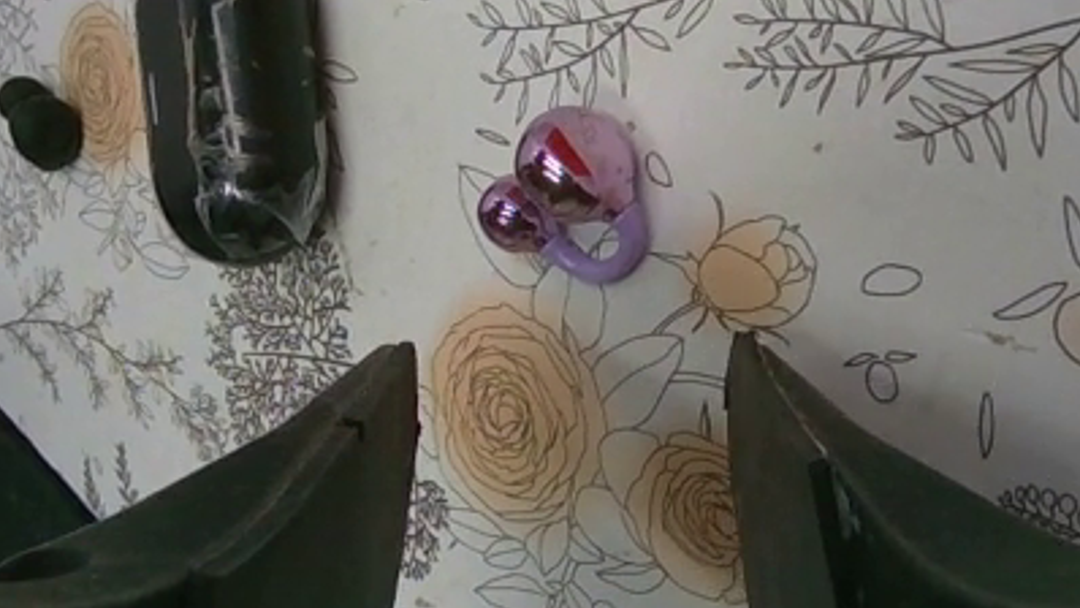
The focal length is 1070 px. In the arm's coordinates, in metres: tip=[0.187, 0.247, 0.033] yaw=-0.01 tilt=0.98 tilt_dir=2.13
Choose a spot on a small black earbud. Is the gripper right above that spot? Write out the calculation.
Small black earbud: pixel (47, 137)
Where the gripper would land: (662, 343)
Gap right in the picture ≈ -0.176 m
Gap up in the picture ≈ 0.031 m
Picture right, in the arm's axes = (cos(yaw), sin(yaw)) = (cos(-0.01), sin(-0.01)) = (1.000, -0.010)
Picture up, in the arm's axes = (-sin(yaw), cos(yaw)) = (0.010, 1.000)
Move = gap right * picture right + gap up * picture up = -0.176 * (1.000, -0.010) + 0.031 * (0.010, 1.000) = (-0.176, 0.033) m
Target = tip + move = (0.187, 0.247) + (-0.176, 0.033) = (0.011, 0.280) m
Length of the move = sqrt((-0.176)^2 + 0.033^2) = 0.179 m
Lined up (within 0.02 m)? 0.179 >= 0.02, so no
